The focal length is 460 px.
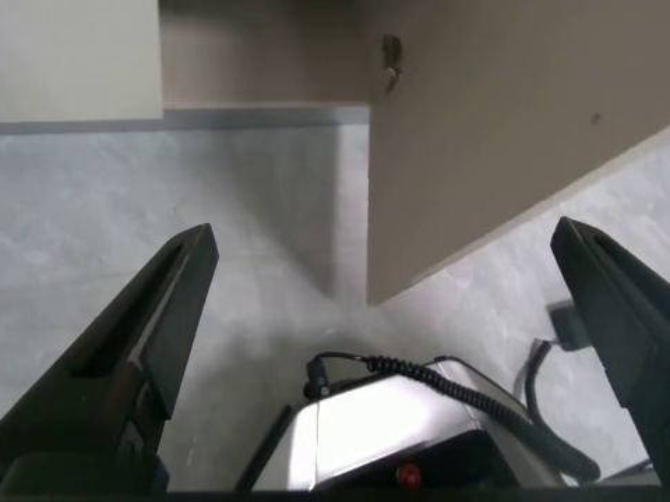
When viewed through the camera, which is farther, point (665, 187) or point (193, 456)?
point (665, 187)

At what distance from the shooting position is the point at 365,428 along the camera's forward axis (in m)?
0.539

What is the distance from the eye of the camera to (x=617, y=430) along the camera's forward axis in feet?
3.044

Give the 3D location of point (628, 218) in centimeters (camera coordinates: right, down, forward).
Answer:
(77.2, -8.7, 115.6)

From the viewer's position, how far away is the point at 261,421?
2.375 feet

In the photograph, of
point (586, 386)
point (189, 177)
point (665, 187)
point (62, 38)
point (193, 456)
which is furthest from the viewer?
point (665, 187)

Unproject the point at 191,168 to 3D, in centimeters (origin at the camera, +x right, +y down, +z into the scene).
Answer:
(-25.4, -14.8, 81.7)

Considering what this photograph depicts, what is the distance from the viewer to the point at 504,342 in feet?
2.995

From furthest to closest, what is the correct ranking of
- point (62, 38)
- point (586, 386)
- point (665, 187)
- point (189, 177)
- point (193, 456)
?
1. point (665, 187)
2. point (586, 386)
3. point (189, 177)
4. point (193, 456)
5. point (62, 38)

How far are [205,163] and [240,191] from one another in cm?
7.9

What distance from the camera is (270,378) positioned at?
75.0 cm

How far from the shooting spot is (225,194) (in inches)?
32.40

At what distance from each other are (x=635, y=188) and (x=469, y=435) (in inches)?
39.05

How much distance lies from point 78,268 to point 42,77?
0.279 metres

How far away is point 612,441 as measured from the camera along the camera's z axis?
0.916 metres

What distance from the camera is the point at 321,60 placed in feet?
2.699

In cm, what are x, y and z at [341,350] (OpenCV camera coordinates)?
(1.1, 17.6, 80.2)

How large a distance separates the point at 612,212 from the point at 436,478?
919 millimetres

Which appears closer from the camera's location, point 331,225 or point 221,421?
point 221,421

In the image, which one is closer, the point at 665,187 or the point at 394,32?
the point at 394,32

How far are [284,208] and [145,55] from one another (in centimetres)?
34.8

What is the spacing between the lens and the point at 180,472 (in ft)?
2.192

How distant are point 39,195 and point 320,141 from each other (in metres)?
0.496
